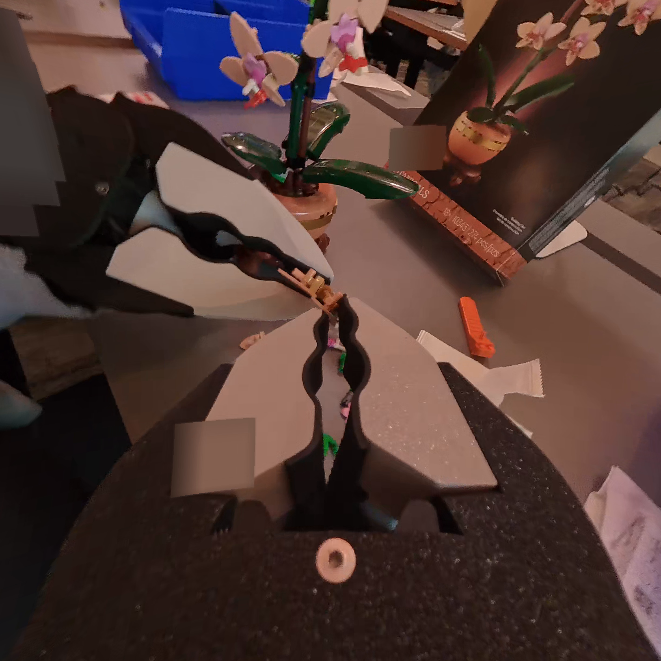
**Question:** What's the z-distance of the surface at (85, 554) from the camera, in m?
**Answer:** approximately 0.054m

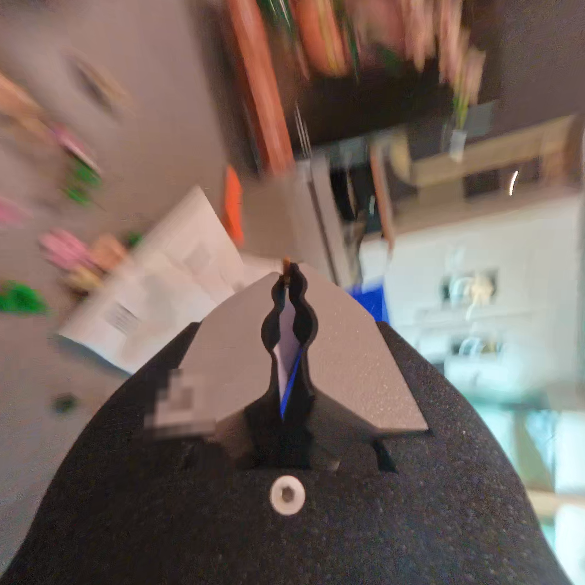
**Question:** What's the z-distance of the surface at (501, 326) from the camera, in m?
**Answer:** approximately 4.617m

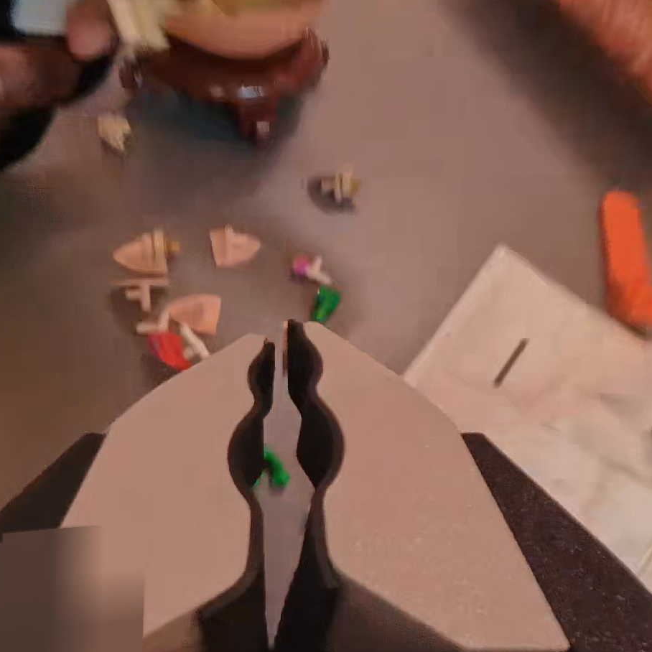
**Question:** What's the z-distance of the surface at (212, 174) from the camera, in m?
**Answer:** approximately 0.246m

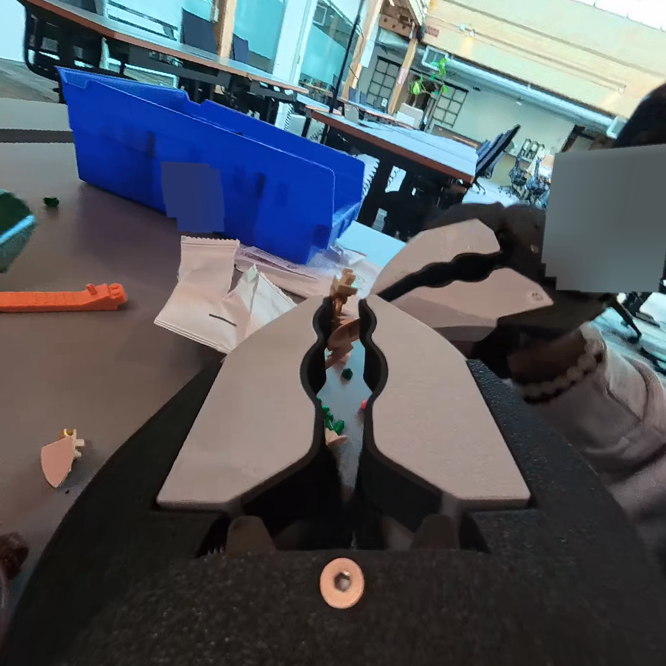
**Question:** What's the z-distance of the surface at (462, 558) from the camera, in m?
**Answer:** approximately 0.052m

